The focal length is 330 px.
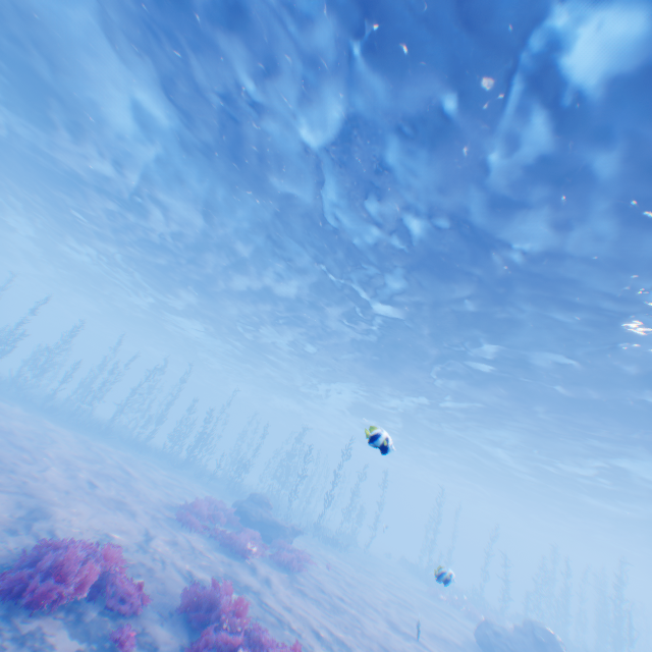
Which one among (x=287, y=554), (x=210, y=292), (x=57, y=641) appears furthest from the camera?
(x=210, y=292)

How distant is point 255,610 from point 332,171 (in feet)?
44.4

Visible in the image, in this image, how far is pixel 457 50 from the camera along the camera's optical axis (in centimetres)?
735

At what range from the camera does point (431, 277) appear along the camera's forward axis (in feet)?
46.1

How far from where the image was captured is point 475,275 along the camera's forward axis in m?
12.9

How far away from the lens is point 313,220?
14.0 metres

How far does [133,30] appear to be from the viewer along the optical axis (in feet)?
32.8

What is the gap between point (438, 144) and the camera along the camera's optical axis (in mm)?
9242

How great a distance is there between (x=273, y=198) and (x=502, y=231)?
892cm

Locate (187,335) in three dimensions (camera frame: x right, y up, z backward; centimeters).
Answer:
(-1753, -123, -4141)

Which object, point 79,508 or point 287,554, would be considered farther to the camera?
point 287,554

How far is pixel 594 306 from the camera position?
11.8 m

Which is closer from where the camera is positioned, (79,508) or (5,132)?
(79,508)

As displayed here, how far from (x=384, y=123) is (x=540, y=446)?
2668 cm

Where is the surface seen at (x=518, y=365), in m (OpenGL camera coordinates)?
(10.05, -2.05, -17.06)

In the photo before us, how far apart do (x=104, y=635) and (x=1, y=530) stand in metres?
3.68

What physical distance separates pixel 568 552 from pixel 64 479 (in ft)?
308

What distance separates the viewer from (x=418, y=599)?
67.8ft

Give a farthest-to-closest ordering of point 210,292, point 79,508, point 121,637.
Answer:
point 210,292 > point 79,508 > point 121,637

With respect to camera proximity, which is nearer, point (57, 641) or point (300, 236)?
point (57, 641)

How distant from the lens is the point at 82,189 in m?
20.0

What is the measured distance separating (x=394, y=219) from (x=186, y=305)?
24626mm

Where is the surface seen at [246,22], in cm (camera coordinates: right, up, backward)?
(-211, 800, -860)
